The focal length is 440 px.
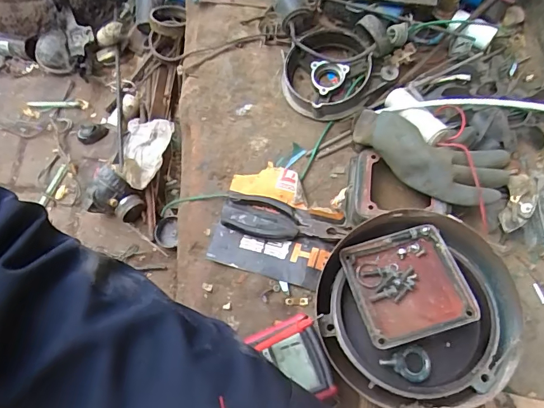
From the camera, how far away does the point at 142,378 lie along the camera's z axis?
201 millimetres

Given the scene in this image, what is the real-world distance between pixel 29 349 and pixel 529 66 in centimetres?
70.8

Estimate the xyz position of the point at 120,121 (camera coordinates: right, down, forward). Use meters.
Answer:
(-0.287, -0.157, 0.835)

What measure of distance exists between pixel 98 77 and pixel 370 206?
26.33 inches

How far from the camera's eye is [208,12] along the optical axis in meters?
0.757

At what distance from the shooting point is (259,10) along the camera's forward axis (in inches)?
28.14

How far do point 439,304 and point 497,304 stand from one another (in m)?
0.071

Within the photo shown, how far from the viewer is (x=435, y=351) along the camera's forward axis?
1.482ft

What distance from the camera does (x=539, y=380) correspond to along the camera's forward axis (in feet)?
1.567

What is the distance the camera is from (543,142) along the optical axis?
1.888ft

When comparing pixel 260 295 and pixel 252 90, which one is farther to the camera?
pixel 252 90

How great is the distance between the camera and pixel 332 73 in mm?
644

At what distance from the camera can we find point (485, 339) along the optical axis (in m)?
0.440

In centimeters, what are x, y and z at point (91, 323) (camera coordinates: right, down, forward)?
(-8.3, 5.5, 20.2)

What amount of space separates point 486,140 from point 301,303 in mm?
323

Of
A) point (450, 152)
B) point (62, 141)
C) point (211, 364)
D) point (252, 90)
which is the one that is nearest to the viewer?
point (211, 364)

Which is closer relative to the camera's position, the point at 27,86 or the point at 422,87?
the point at 422,87

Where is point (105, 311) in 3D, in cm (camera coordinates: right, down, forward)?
(-7.9, 5.1, 20.9)

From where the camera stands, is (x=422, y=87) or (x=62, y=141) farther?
(x=62, y=141)

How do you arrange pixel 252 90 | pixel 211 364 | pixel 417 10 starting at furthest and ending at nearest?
pixel 252 90 > pixel 417 10 > pixel 211 364

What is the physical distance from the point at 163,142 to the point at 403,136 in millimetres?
446

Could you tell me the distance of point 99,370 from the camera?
19.9cm

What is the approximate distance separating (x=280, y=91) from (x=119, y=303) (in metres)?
0.495
